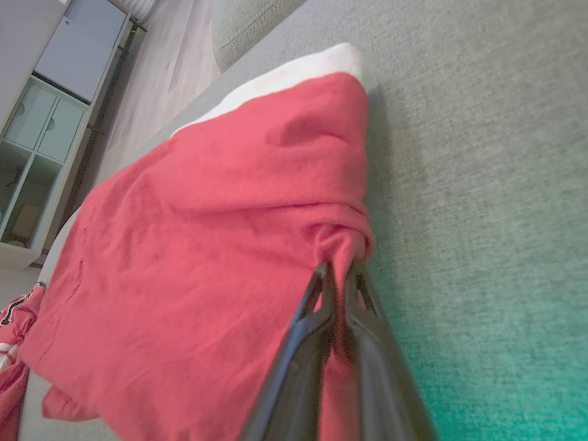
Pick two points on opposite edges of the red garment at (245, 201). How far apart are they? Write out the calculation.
Actual size ~ 14.6 cm
Opposite edges: (95, 413), (336, 73)
Size in pixels = sqrt((336 - 95)**2 + (413 - 73)**2) = 417 px
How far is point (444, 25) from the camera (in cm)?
13.3
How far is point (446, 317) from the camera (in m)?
0.097
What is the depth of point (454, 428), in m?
0.087
